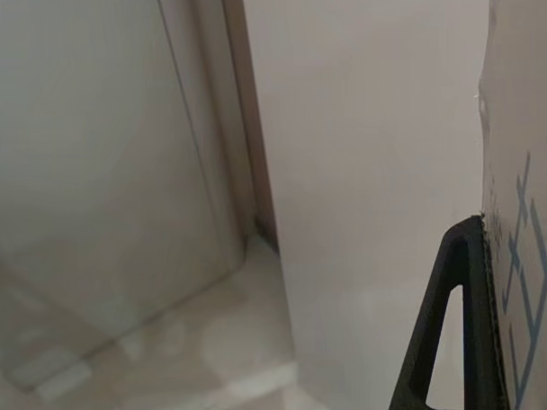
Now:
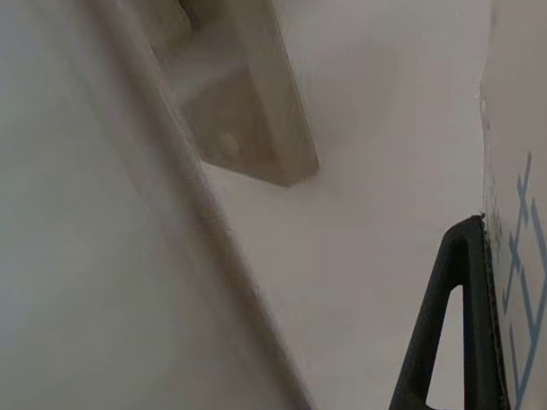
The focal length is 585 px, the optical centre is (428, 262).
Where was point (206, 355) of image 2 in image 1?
[153, 115]
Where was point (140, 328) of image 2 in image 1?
[91, 53]
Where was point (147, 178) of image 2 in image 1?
out of view
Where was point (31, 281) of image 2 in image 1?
out of view
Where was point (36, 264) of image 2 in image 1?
out of view
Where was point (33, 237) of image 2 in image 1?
out of view
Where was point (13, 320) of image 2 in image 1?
out of view
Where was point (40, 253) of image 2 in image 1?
out of view
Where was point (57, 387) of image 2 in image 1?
out of view
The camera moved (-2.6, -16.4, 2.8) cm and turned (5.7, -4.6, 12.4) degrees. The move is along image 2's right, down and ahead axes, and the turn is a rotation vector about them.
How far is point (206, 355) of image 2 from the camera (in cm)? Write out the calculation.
Match in image 1: (153, 115)
Lens distortion: small
Corrected for the turn = (153, 115) rotated by (-5.7, 4.6, -12.4) degrees = (194, 233)
Parallax in y = 233 - 355 = -122 px
Pixels from centre = 233 - 262 = -29 px
Depth = (focal length * move down - pixels from centre * move ahead) / parallax = (585 * (-16.4) - (-29) * 2.8) / (-122) = (-9594 - (-81.2)) / (-122) = -9512.8 / (-122) = 78.0 cm
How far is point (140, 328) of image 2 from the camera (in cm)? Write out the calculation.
Match in image 1: (91, 53)
Lens distortion: small
Corrected for the turn = (91, 53) rotated by (-5.7, 4.6, -12.4) degrees = (130, 190)
Parallax in y = 190 - 328 = -138 px
Pixels from centre = 190 - 262 = -72 px
Depth = (focal length * move down - pixels from centre * move ahead) / parallax = (585 * (-16.4) - (-72) * 2.8) / (-138) = (-9594 - (-201.6)) / (-138) = -9392.4 / (-138) = 68.1 cm
